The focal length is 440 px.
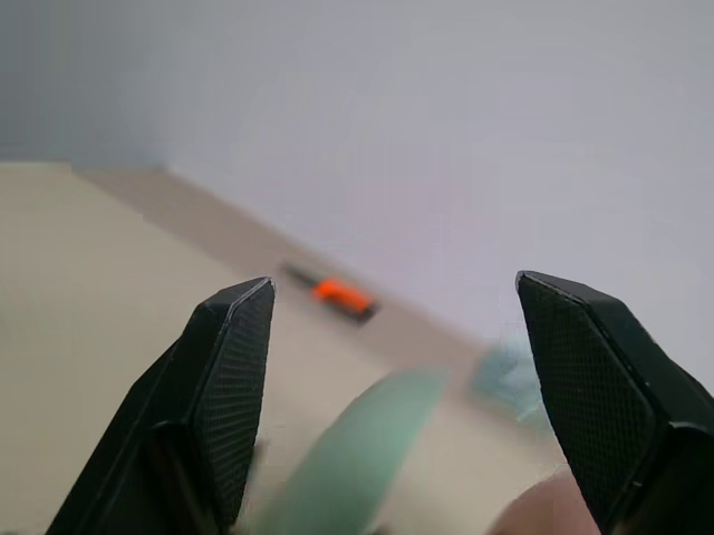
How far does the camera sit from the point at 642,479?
0.060m

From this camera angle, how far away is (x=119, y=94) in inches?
33.87

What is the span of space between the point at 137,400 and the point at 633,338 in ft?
0.241

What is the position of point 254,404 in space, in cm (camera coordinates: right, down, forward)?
(-1.9, 2.6, 8.5)

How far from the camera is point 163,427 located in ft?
0.189

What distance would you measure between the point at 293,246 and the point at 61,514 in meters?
0.696

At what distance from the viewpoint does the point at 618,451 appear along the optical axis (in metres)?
0.064

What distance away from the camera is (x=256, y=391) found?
86 millimetres

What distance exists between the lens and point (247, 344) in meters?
0.080

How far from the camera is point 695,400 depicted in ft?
0.190

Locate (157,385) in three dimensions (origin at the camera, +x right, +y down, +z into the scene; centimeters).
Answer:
(-2.7, 1.7, 6.2)

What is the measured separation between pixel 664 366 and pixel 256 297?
70 mm

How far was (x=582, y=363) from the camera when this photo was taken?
7.3cm

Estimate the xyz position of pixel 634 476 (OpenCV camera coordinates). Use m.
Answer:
(0.040, 0.029, 0.061)

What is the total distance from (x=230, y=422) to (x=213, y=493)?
0.010 metres

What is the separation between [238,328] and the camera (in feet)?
0.248

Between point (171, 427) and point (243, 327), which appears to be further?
point (243, 327)
